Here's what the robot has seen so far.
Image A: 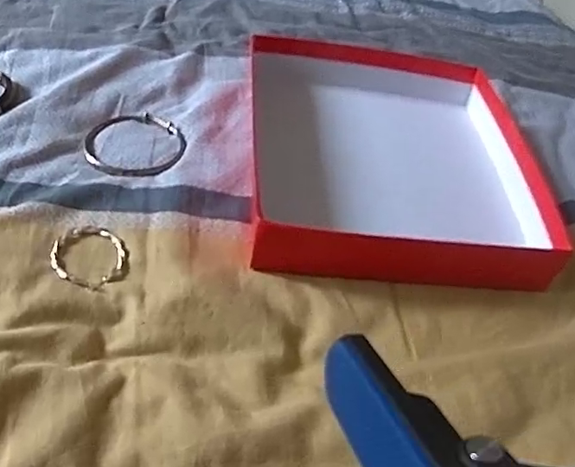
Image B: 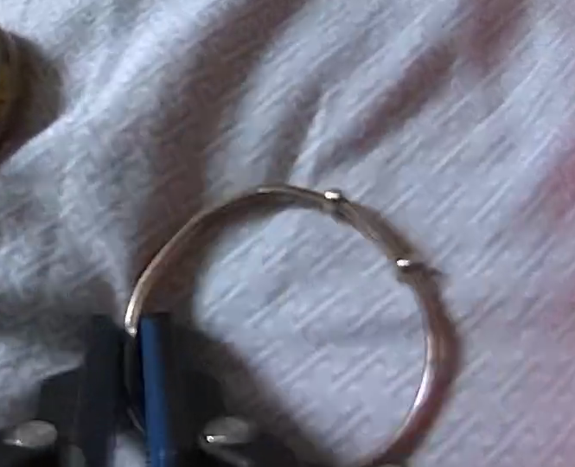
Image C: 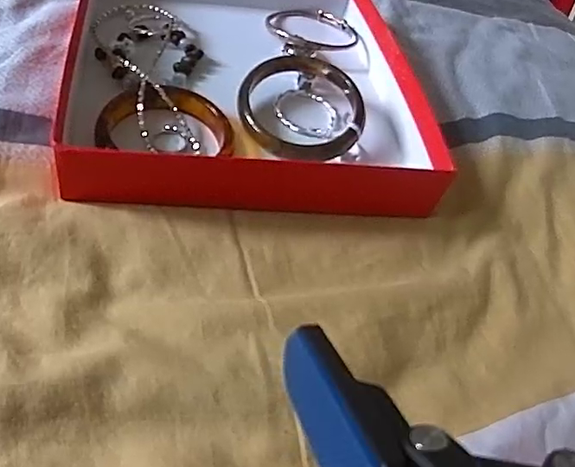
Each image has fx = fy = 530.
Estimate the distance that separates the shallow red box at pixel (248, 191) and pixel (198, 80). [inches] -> 4.1 inches
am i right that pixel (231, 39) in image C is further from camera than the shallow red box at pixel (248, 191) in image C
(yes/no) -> Yes
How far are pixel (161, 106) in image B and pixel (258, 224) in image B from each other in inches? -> 1.6 inches
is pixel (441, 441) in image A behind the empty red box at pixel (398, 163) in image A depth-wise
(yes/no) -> No
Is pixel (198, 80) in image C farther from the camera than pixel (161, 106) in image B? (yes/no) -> Yes
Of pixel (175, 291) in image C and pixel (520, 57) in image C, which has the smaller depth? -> Pixel (175, 291) in image C
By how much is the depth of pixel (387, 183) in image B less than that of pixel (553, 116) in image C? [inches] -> 11.2 inches
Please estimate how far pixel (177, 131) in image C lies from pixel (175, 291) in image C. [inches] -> 4.0 inches
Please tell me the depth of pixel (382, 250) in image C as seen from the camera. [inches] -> 10.9 inches
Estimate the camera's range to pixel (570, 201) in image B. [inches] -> 4.5 inches
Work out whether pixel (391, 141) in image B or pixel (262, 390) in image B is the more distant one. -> Pixel (391, 141) in image B
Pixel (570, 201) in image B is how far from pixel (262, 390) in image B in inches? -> 3.2 inches
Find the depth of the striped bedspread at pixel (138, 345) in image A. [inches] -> 9.6 inches
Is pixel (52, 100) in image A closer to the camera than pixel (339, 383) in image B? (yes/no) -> No
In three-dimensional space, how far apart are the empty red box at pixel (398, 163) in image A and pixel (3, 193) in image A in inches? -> 10.8 inches
